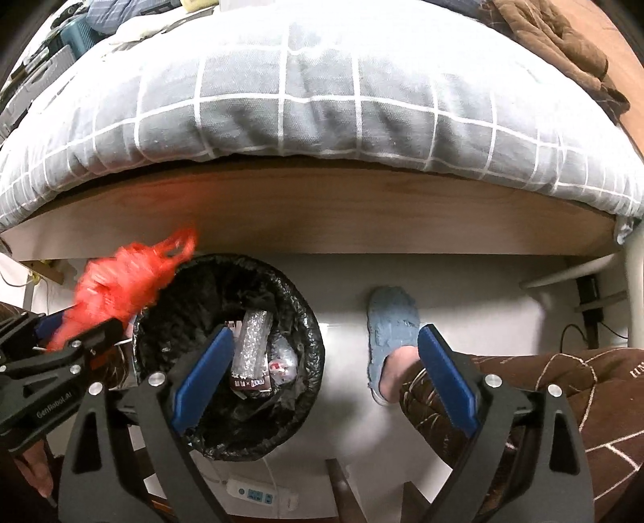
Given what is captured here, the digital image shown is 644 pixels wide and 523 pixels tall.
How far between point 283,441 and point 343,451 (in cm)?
30.8

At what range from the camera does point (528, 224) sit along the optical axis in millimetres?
261

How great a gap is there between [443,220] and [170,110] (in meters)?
0.272

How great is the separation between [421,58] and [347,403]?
1.897 ft

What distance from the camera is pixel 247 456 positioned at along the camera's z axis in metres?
0.224

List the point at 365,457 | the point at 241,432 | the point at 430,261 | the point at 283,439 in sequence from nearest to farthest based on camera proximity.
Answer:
the point at 283,439
the point at 241,432
the point at 365,457
the point at 430,261

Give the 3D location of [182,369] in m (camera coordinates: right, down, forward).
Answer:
(-0.053, 0.040, 0.074)

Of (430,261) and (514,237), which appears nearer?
(514,237)

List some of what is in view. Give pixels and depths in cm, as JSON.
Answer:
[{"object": "checked duvet", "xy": [322, 101], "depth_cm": 11.7}]

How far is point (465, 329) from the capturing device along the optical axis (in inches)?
21.37

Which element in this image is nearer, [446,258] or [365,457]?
[365,457]

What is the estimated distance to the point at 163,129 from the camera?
0.353 feet

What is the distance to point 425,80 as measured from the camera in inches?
4.40

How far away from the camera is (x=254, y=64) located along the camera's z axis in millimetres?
102

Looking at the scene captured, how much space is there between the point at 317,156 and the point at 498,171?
0.132m

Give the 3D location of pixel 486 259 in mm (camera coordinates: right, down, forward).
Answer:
(457, -8, 611)

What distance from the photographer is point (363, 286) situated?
56.8 cm

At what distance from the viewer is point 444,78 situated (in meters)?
0.112
